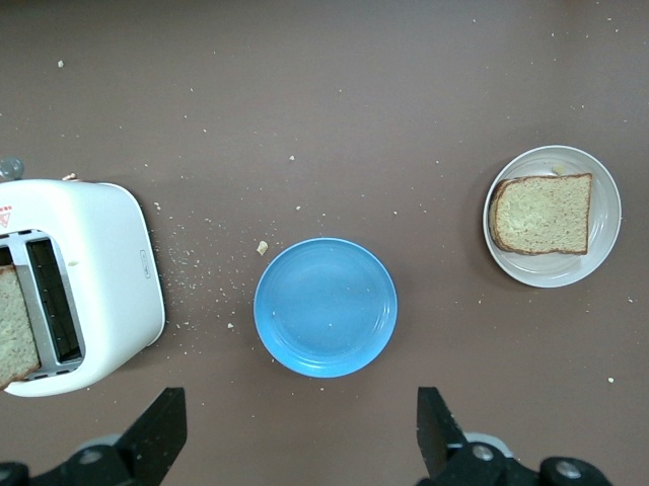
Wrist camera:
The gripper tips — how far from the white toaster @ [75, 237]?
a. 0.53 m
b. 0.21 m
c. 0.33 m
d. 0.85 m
c
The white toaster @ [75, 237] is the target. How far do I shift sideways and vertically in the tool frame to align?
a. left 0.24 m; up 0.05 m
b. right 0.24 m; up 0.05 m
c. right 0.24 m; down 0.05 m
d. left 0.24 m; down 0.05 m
a
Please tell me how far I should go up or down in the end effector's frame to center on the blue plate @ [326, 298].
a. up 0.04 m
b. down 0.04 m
b
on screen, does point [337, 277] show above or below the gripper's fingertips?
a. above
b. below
a
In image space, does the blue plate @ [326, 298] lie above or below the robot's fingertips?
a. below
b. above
b
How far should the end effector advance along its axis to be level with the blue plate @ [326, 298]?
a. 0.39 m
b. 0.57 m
a
